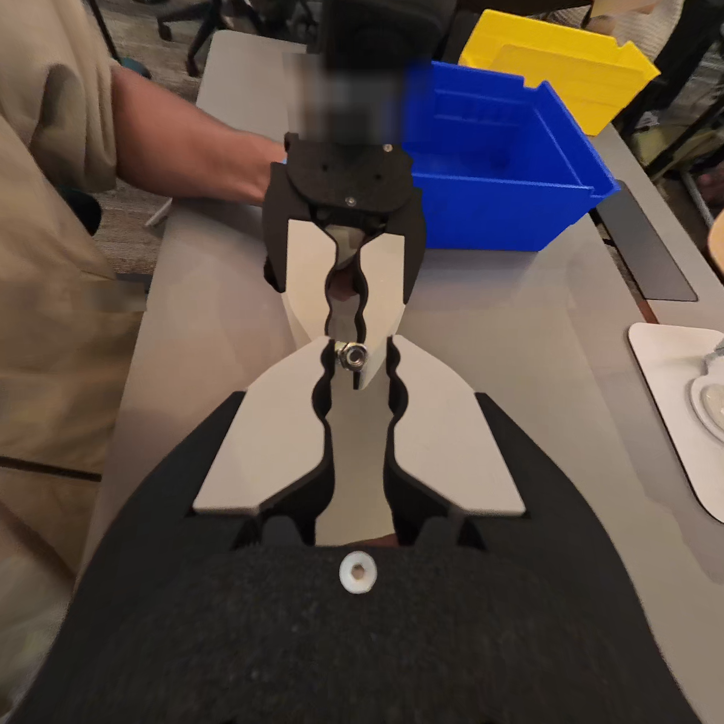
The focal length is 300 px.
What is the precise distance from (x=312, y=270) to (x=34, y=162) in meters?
0.283

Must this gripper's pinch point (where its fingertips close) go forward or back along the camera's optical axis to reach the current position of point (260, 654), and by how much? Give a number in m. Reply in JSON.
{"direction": "back", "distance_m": 0.103}

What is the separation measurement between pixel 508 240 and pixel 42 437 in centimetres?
50.7

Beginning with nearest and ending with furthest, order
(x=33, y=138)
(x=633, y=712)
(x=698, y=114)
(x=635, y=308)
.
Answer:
(x=633, y=712)
(x=33, y=138)
(x=635, y=308)
(x=698, y=114)

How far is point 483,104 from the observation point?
406 mm

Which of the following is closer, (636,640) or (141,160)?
(636,640)

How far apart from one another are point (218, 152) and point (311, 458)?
31.4cm

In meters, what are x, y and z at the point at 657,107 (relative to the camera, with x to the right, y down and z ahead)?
(2.026, -1.747, 2.086)

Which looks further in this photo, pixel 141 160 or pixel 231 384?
pixel 141 160

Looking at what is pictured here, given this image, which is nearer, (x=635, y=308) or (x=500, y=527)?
(x=500, y=527)

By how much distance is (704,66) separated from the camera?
2756 mm

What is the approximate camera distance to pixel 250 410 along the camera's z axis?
0.086 meters

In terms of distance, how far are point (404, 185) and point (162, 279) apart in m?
0.251

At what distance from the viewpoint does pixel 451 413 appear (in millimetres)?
86

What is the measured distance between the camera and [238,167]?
0.275m

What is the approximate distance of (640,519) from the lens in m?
0.278

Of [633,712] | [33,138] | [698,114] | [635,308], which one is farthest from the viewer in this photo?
[698,114]

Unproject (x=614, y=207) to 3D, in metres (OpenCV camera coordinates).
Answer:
(0.404, -0.248, 0.487)

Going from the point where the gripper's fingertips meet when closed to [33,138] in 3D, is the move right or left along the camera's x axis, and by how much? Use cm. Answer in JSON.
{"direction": "left", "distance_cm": 27.8}

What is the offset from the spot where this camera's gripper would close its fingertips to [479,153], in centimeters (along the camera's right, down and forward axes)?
(17.9, -30.8, 31.9)

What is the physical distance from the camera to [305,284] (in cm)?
16.4

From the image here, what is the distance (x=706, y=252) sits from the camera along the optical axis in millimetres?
1549

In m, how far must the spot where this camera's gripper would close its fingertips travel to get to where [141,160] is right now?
0.317

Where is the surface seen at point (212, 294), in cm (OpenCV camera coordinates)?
(-14.8, -6.7, 30.0)

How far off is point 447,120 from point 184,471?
520 mm

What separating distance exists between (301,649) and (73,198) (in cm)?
50.3

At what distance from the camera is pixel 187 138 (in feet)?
0.903
